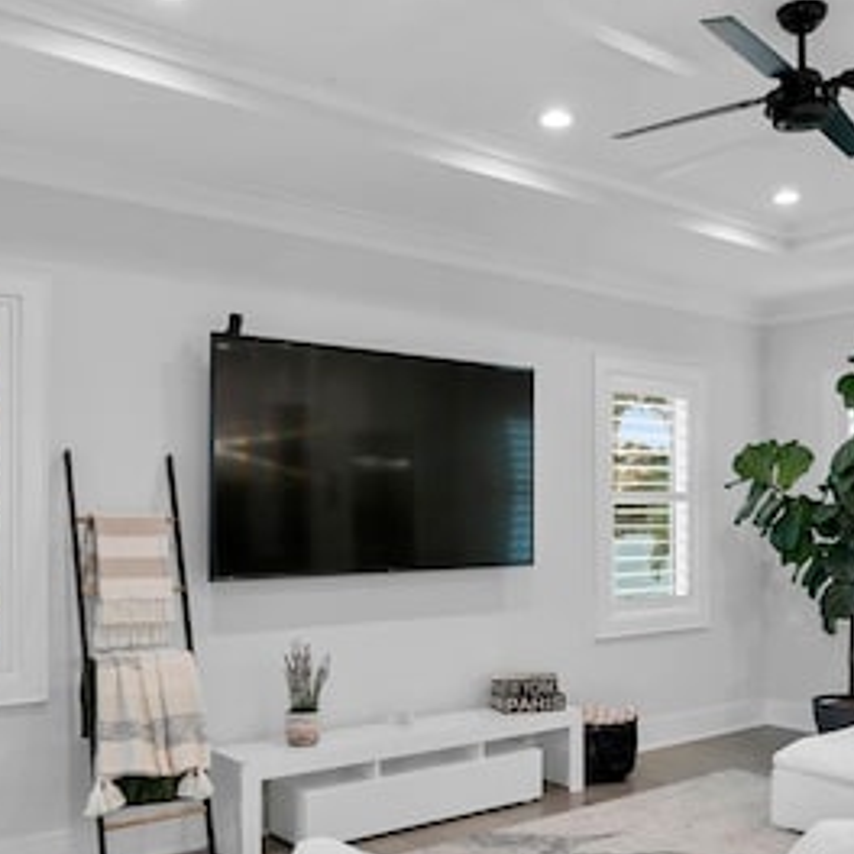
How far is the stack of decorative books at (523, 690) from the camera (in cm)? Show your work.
Edge pixels: (488, 695), (565, 692)
True size ≈ 36.2 cm
Size in pixels = sqrt((565 - 488)^2 + (695 - 692)^2) = 77 px
Focal length ≈ 1110 px
Depth = focal length * true size / size in pixels = 1110 * 36.2 / 77 = 521.8 cm
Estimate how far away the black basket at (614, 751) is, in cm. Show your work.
Edge pixels: (611, 721), (611, 784)
True size ≈ 30.9 cm
Size in pixels = 784 - 721 = 63 px
Depth = focal length * true size / size in pixels = 1110 * 30.9 / 63 = 544.4 cm
